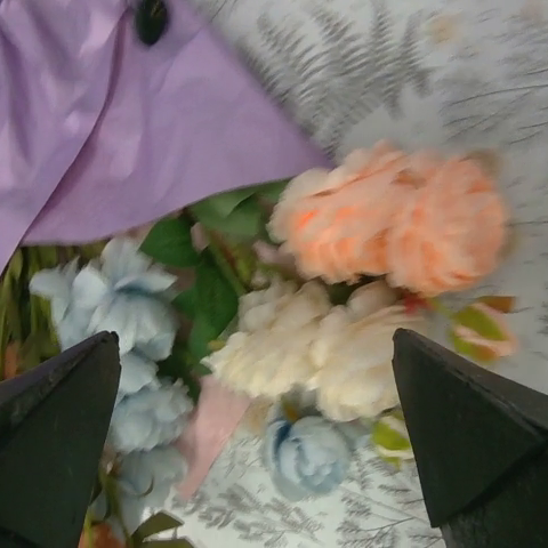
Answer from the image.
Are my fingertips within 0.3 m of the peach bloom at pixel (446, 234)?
Yep.
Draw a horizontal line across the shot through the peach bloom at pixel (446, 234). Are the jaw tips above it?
Nope.
